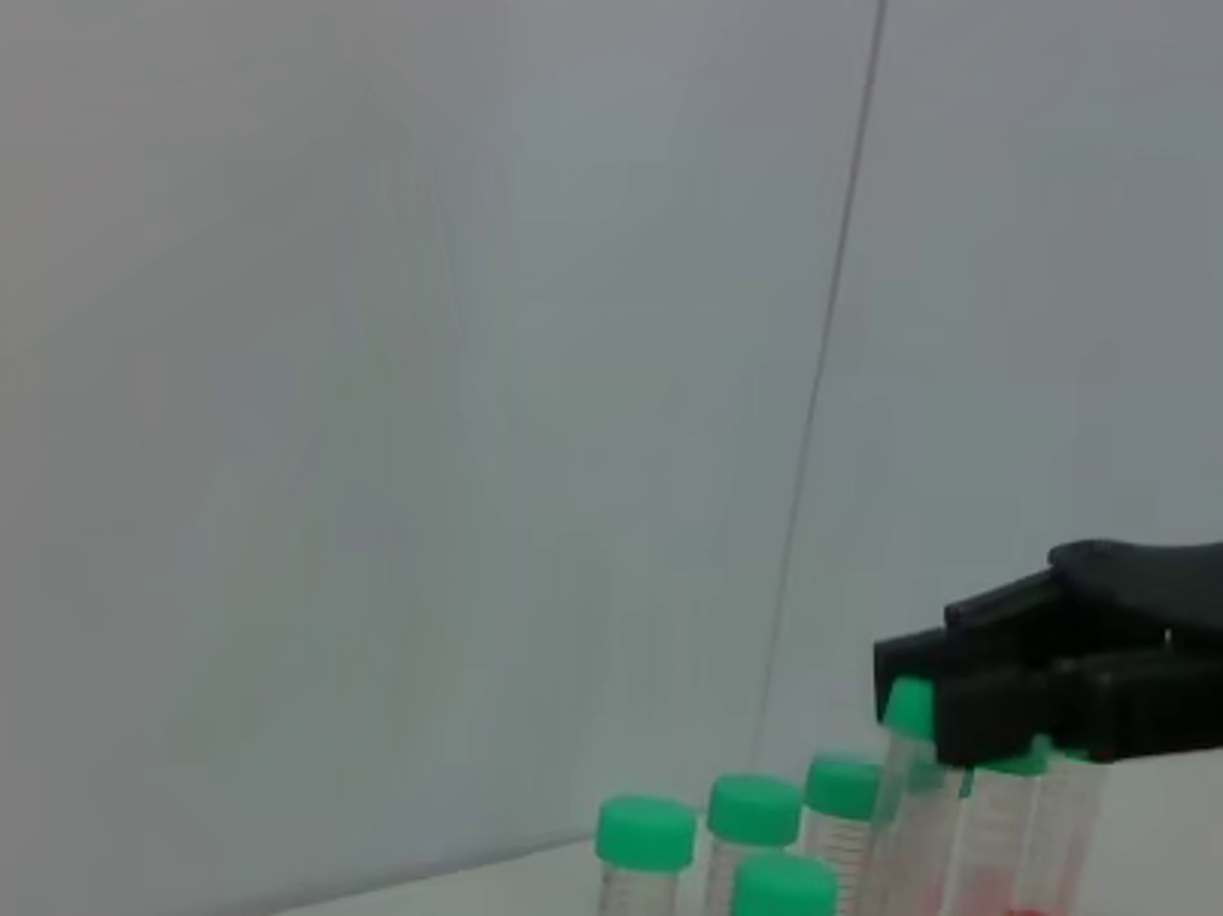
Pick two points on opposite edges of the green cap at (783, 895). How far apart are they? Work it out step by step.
Actual size ≈ 1.9 cm
Endpoints: (736, 889), (833, 903)
Size in the image = √((833 − 736)² + (903 − 889)²) = 98 px
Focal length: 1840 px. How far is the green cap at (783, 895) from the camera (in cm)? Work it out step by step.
Depth = focal length × actual size / size in the image = 1840 × 1.9 / 98 = 35.7 cm
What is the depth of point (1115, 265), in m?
0.817
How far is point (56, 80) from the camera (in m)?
0.468
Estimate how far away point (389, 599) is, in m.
0.597
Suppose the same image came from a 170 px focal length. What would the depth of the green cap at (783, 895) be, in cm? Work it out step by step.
Depth = focal length × actual size / size in the image = 170 × 1.9 / 98 = 3.3 cm
